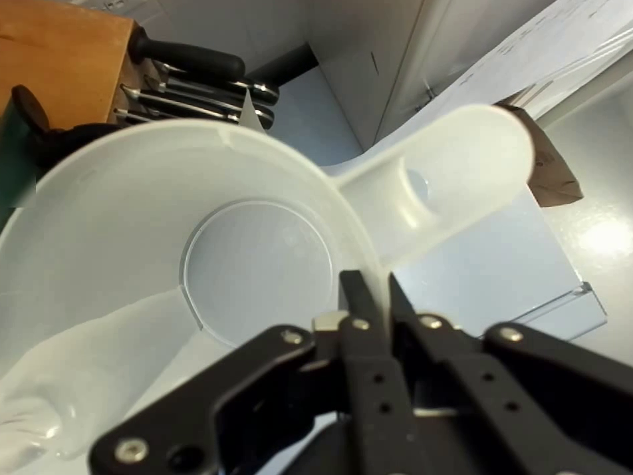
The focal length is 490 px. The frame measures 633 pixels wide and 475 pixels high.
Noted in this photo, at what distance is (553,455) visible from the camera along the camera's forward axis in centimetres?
7.6

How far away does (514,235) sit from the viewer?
114.3 cm

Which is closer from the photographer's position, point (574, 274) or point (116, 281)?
point (116, 281)

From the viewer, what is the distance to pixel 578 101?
1.86 meters

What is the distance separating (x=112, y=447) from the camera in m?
0.08

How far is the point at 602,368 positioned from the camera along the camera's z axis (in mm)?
110

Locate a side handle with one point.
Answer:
[461,163]

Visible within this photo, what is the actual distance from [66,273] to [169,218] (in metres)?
0.04

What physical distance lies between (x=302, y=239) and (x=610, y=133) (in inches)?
88.65

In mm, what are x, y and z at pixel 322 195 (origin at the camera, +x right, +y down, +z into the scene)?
(2, -15, 173)

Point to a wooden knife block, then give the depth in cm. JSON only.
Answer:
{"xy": [12, 58], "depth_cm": 45.3}

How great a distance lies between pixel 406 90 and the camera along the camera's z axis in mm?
648

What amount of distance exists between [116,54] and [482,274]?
91.8cm

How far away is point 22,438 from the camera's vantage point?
16.7cm

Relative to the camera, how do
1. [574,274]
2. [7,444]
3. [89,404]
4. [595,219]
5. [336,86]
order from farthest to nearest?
1. [595,219]
2. [574,274]
3. [336,86]
4. [89,404]
5. [7,444]

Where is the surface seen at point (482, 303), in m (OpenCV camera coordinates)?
(0.369, 0.147, 1.122)

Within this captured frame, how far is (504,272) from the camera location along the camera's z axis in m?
1.13

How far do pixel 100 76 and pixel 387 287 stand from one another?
40.4 cm

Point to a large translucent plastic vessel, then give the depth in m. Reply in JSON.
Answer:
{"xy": [118, 244], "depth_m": 0.191}

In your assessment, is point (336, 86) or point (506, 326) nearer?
point (506, 326)
